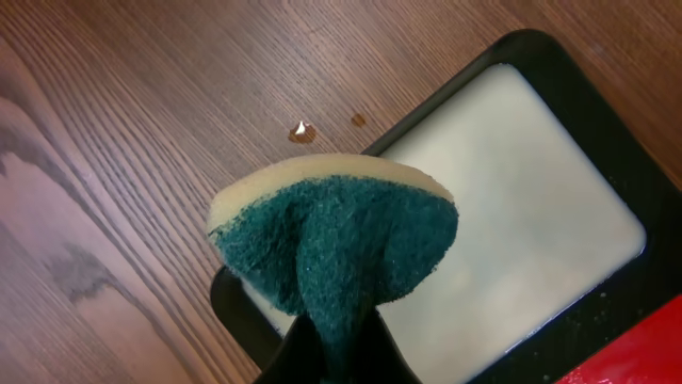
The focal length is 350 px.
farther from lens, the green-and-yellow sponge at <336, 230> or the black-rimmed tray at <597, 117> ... The black-rimmed tray
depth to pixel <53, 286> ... 271 mm
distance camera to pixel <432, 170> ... 248 mm
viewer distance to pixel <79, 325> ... 271 mm
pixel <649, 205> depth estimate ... 224 mm
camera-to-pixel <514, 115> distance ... 243 mm
